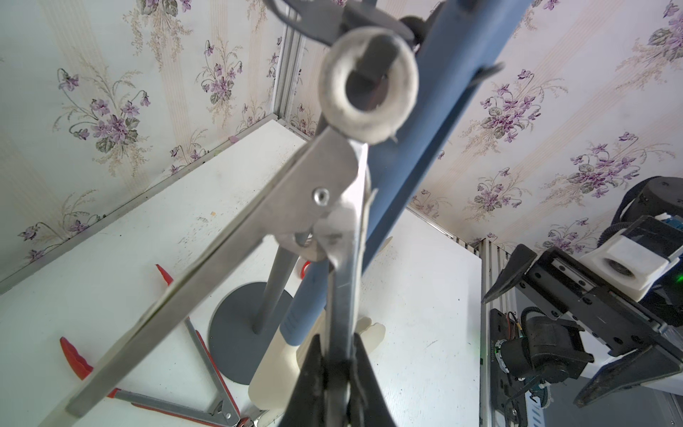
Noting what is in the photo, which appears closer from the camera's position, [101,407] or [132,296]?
[101,407]

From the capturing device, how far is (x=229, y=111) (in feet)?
1.885

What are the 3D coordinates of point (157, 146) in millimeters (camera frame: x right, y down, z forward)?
(-336, -112, 446)

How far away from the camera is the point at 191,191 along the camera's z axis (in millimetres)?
474

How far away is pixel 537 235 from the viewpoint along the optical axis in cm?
66.6

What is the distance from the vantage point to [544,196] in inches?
23.73

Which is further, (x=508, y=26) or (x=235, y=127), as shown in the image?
(x=235, y=127)

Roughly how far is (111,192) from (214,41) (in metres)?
0.310

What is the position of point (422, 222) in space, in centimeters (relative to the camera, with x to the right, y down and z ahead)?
(23.7, 3.2, 66.8)

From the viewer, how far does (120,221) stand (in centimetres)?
39.8

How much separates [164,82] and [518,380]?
83.4 centimetres

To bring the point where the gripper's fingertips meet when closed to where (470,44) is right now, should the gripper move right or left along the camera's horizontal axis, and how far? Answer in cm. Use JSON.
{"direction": "right", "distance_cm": 3.3}

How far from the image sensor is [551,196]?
59.8 cm

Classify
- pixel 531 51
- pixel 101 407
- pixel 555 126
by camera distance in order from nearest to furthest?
pixel 101 407 < pixel 531 51 < pixel 555 126

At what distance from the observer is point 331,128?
6.3cm

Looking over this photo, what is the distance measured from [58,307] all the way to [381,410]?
1.505ft

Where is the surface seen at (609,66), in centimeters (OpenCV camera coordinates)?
(49.8, -24.8, 43.8)

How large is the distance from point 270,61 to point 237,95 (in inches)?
5.04

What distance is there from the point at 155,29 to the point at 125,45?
49 millimetres

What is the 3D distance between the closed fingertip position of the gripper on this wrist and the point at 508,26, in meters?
0.110

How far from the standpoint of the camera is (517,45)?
47.2cm

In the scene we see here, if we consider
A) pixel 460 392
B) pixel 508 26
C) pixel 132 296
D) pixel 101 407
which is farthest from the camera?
pixel 460 392

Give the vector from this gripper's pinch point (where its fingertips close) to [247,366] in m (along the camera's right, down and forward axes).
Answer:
(-0.129, 0.160, 0.250)

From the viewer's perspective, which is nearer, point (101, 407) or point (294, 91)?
point (101, 407)

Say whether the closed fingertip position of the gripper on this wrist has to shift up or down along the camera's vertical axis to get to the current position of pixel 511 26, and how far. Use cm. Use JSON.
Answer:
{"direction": "up", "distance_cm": 9.6}

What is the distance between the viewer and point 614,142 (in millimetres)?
493

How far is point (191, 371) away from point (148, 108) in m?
0.387
